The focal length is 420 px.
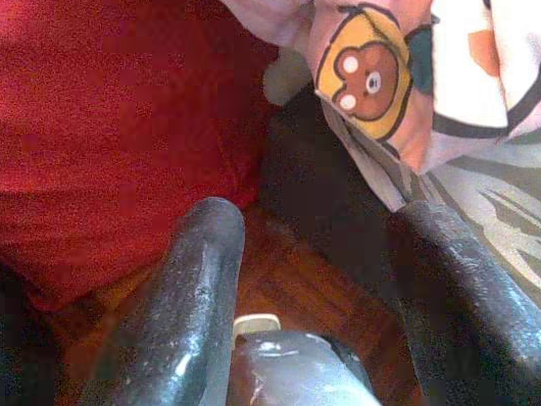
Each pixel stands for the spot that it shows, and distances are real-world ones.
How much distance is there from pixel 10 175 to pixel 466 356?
0.388 m

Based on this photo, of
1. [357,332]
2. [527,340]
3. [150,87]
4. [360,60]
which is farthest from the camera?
[357,332]

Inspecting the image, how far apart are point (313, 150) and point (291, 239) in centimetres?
22.4

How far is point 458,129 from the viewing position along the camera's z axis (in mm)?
222

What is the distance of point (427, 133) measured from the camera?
243 mm

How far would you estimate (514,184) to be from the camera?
27.8cm

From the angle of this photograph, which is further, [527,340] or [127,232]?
[127,232]

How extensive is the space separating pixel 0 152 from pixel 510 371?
1.236 ft

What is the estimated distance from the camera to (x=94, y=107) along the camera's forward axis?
36.3 cm

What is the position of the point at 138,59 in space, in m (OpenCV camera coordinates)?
(-0.118, -0.128, 0.368)

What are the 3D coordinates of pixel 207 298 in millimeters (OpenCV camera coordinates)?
(-10, 15, 64)

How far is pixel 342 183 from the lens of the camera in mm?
427

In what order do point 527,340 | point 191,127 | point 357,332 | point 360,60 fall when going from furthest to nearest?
1. point 357,332
2. point 191,127
3. point 360,60
4. point 527,340

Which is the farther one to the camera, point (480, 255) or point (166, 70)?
point (166, 70)

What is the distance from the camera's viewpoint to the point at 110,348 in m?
0.061

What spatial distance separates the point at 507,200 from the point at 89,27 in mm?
337

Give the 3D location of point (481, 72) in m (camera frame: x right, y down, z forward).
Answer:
(0.111, -0.069, 0.211)

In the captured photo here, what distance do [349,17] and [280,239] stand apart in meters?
0.418

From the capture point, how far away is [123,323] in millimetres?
63

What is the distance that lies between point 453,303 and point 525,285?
30.9cm

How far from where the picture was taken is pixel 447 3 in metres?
0.209

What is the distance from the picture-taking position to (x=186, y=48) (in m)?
0.407
